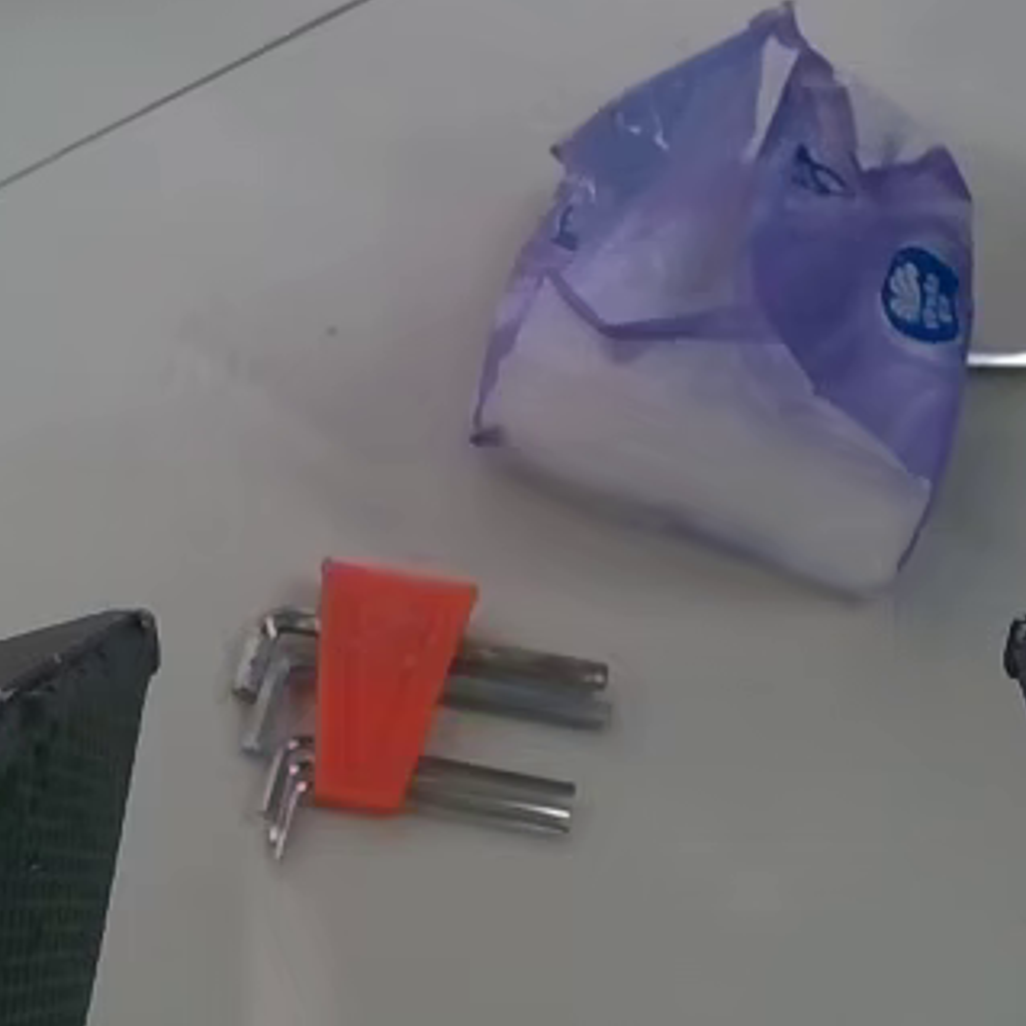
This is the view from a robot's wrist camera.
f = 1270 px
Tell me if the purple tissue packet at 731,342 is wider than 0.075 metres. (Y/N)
Y.

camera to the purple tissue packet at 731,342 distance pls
238 millimetres.

